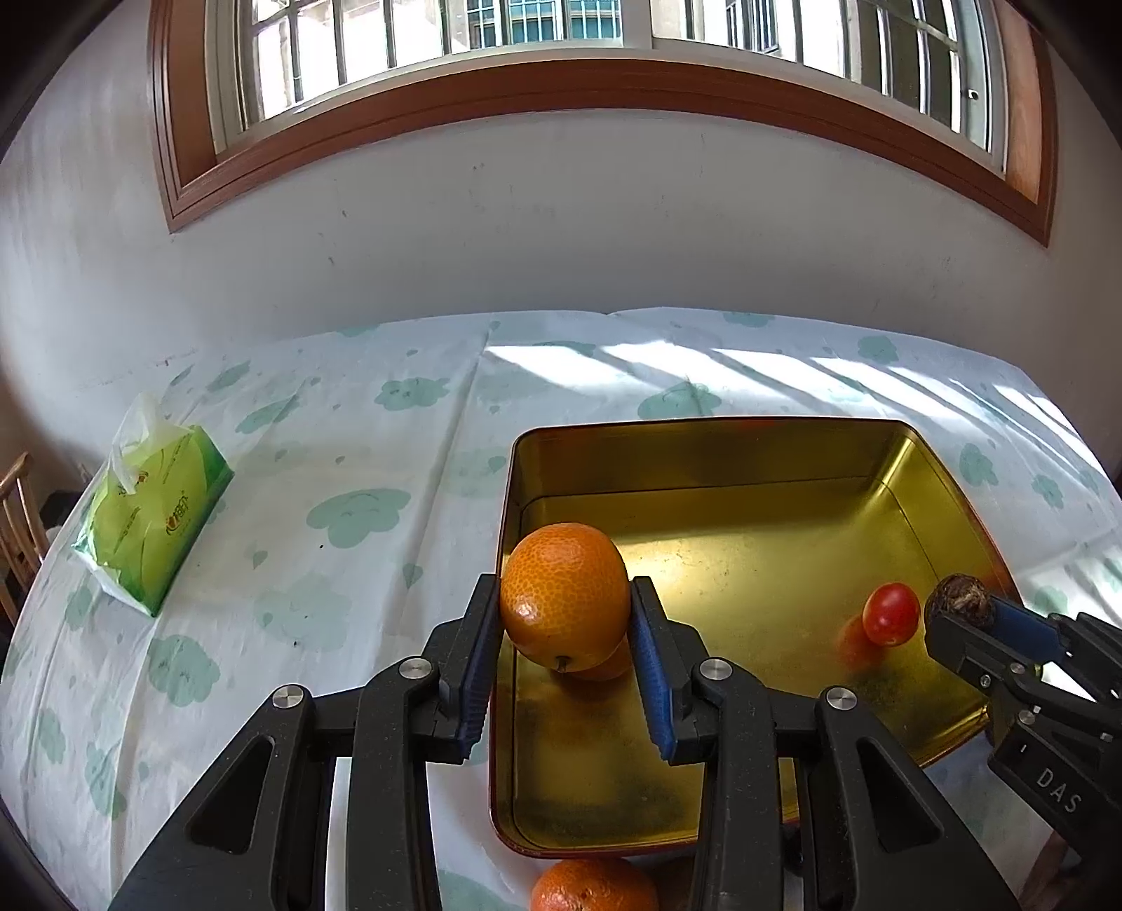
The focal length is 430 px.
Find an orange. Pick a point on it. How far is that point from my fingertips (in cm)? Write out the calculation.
Where the fingertips would meet: at (561, 586), depth ~ 13.1 cm
Orange: at (565, 594), depth ~ 9.5 cm
Ahead = object depth - fingertip depth = 9.5 - 13.1 = -3.6 cm
Right of the fingertips ~ 0.1 cm
Down from the fingertips ~ -0.7 cm
Total distance = sqrt(ahead**2 + right**2 + down**2) = sqrt((-3.6)**2 + 0.1**2 + (-0.7)**2) = 3.7 cm
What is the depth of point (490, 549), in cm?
21.5
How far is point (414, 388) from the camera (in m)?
0.328
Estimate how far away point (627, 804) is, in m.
0.124
